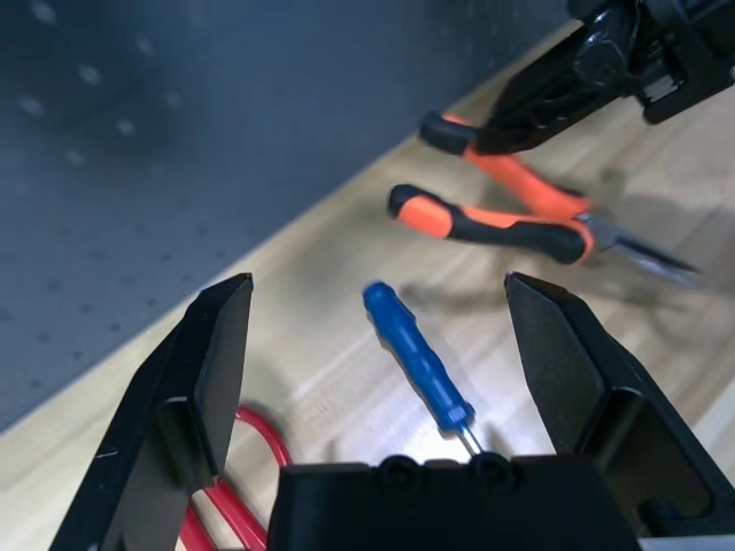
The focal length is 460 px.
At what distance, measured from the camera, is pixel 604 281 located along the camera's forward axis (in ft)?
0.829

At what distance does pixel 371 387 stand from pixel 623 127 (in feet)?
0.826

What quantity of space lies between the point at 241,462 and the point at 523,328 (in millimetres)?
176

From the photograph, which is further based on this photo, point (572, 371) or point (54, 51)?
point (54, 51)

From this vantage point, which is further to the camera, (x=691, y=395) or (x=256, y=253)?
(x=256, y=253)

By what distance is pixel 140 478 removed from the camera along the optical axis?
6.9 cm

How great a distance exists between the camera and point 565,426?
0.095 metres

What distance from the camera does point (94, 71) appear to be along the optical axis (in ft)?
0.574

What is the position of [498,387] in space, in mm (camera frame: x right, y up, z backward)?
(68, -56, -232)

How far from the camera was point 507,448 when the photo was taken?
217 millimetres

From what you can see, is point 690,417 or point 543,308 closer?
point 543,308

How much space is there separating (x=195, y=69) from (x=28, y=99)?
6.5 cm

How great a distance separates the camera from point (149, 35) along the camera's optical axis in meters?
0.180

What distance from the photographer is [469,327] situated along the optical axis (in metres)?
0.251

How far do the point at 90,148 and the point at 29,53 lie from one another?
0.040 metres

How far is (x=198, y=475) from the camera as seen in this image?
89 millimetres

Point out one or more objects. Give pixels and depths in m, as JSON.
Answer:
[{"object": "screwdriver", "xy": [416, 365], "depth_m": 0.231}]

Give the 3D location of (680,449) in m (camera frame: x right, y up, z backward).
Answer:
(0.050, -0.027, -0.071)
